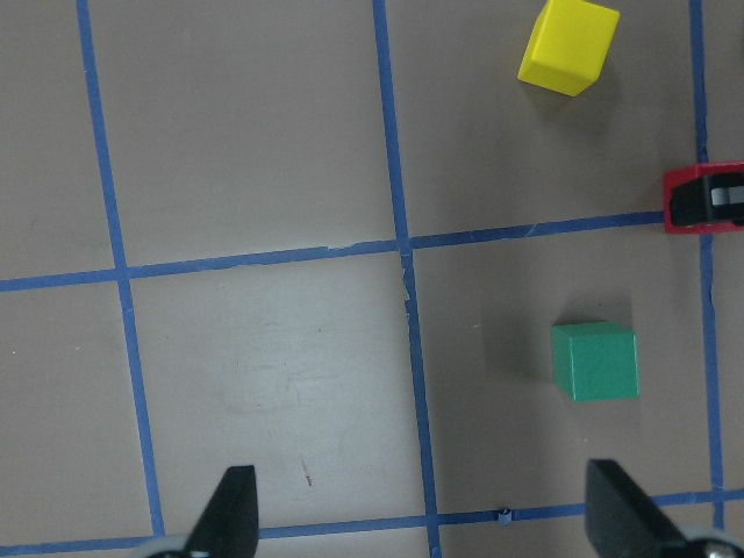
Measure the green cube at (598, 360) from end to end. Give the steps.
Actual size ≈ 6.3 cm
Edges: (553, 364), (636, 358)
Size in the image = √((636 - 553)² + (364 - 358)²) = 83 px
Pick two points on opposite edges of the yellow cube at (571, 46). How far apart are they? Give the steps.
Actual size ≈ 5.3 cm
Edges: (532, 33), (604, 57)
Size in the image = √((604 - 532)² + (57 - 33)²) = 76 px
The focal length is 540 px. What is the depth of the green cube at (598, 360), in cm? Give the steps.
Depth = focal length × actual size / size in the image = 540 × 6.3 / 83 = 41.0 cm
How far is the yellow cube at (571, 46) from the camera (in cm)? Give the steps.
Depth = focal length × actual size / size in the image = 540 × 5.3 / 76 = 37.7 cm
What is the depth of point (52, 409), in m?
0.47
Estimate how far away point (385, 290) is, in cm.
45.1
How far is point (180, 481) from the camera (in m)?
0.47
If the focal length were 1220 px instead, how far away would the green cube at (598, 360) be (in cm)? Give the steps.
Depth = focal length × actual size / size in the image = 1220 × 6.3 / 83 = 92.6 cm
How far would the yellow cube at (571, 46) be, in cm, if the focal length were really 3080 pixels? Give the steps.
Depth = focal length × actual size / size in the image = 3080 × 5.3 / 76 = 214.8 cm
